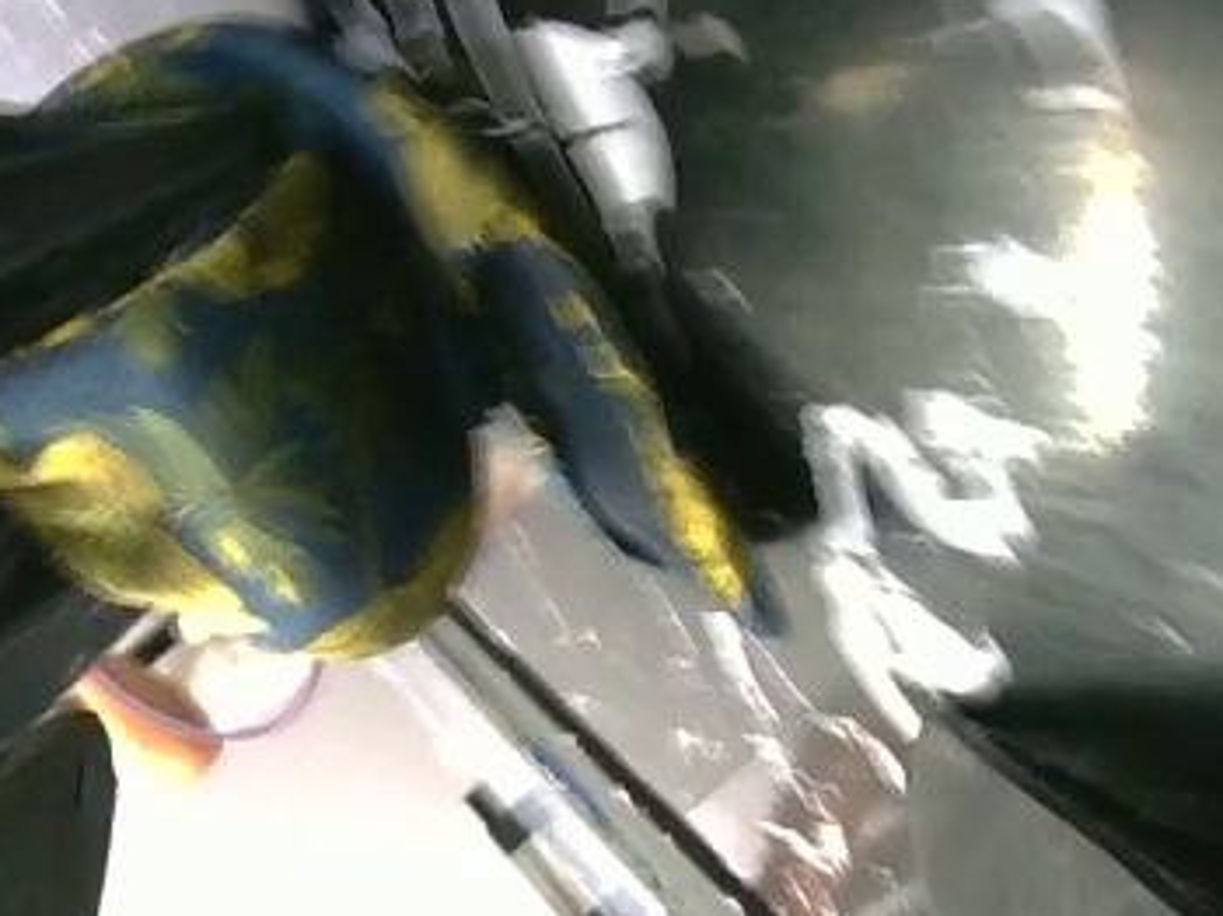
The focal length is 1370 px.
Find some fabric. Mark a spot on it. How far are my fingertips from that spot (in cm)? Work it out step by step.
Where the fingertips would meet: at (514, 735), depth ≈ 14.9 cm
Fabric: at (232, 445), depth ≈ 14.6 cm
Forward = object depth - fingertip depth = 14.6 - 14.9 = -0.3 cm
Right of the fingertips ≈ -3.0 cm
Down from the fingertips ≈ -3.1 cm
Total distance = √(forward² + right² + down²) = √((-0.3)² + (-3.0)² + (-3.1)²) = 4.3 cm
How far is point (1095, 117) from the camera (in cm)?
7.1
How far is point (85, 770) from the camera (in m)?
0.135
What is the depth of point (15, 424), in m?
0.153
